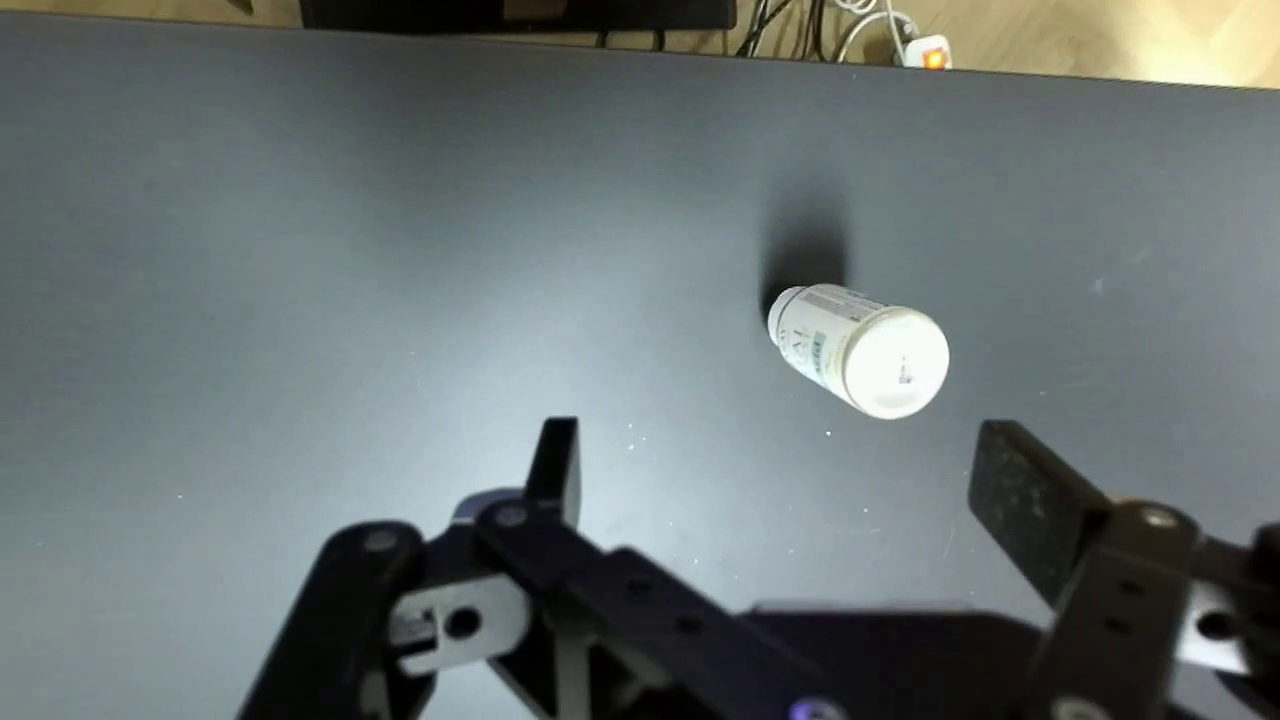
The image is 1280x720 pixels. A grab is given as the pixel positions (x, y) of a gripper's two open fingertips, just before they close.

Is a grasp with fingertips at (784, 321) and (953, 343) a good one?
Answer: Yes

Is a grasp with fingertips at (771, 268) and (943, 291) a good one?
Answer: No

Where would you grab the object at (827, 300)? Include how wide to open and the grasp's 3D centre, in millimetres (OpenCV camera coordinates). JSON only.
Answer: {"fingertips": [[832, 418], [902, 281]], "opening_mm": 70, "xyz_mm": [104, -6, 340]}

